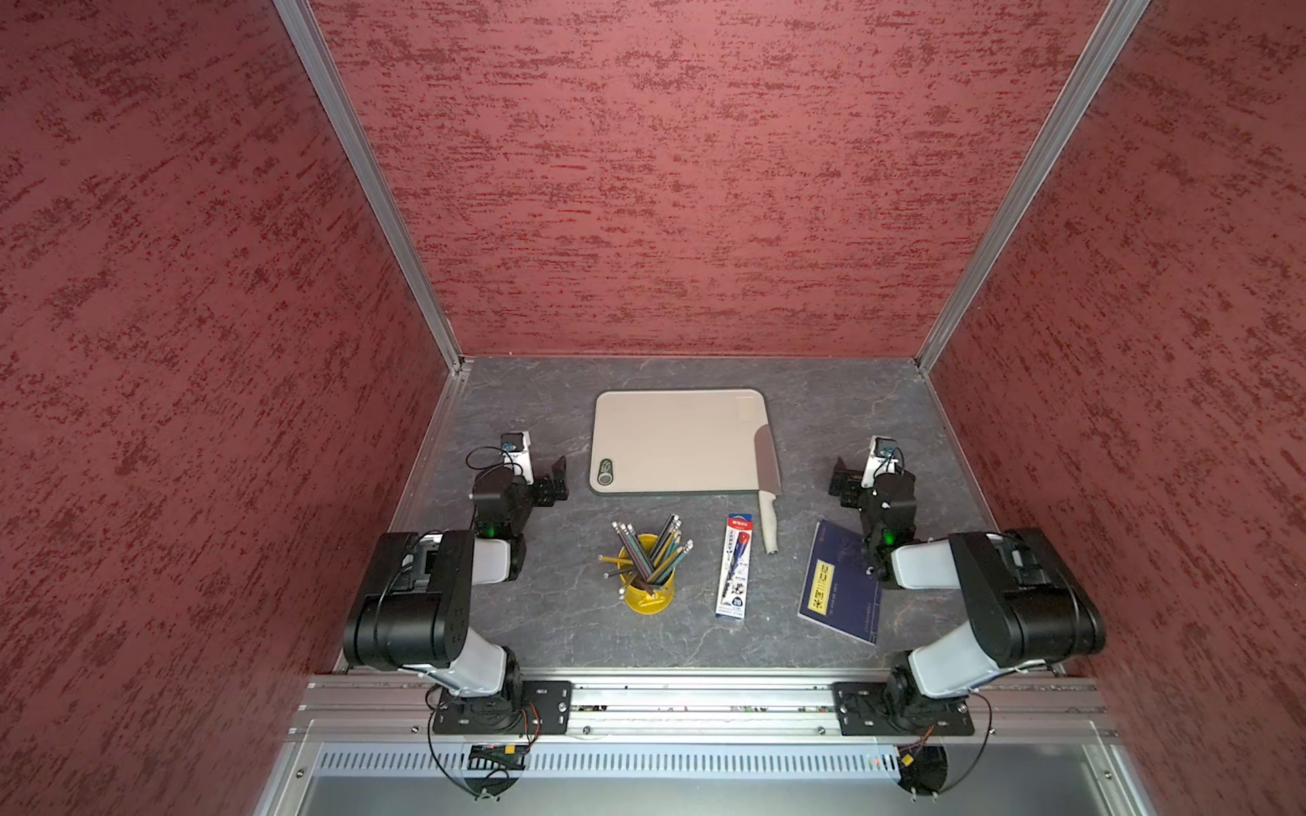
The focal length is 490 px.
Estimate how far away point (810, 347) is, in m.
1.250
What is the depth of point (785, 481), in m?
1.016
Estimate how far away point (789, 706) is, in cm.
76.8
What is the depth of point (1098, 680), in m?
0.775
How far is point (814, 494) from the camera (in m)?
1.006
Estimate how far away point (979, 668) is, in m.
0.530
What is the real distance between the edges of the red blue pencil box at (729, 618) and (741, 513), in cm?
19.2
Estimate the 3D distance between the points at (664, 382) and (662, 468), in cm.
25.3
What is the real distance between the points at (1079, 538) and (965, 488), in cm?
22.5
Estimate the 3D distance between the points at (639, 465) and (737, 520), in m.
0.231
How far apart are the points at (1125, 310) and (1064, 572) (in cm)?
48.1
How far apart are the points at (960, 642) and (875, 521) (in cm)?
22.1
